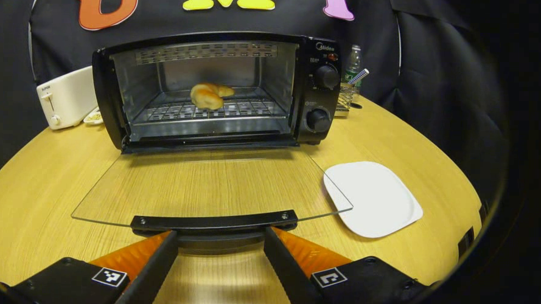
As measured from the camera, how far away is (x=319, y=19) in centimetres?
55.1

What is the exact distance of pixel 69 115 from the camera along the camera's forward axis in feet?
0.854

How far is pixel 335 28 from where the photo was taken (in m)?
0.587

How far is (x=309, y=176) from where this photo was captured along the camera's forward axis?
0.811 feet

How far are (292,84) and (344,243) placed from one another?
219 mm

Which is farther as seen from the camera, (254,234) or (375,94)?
(375,94)

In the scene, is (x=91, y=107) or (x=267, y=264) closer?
(x=267, y=264)

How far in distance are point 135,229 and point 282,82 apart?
11.06 inches

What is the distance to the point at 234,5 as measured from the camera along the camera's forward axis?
1.496 feet

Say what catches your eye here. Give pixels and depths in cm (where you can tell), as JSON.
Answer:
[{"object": "white toaster", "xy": [66, 97], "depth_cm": 23.6}, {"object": "black electric oven", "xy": [215, 90], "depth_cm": 28.7}, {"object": "round wooden table", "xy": [38, 199]}, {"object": "empty white plate", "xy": [372, 198], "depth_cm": 21.0}]

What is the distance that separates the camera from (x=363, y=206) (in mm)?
200

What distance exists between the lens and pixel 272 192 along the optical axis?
0.217 m

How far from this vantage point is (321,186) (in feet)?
0.763

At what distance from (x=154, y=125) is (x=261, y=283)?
26.6cm

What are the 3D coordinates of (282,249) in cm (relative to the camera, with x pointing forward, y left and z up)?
(11.1, -1.1, -7.1)

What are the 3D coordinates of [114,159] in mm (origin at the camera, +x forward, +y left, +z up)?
(224, 234, -14)

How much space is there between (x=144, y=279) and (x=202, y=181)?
16.2 cm

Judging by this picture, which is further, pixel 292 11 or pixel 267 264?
pixel 292 11
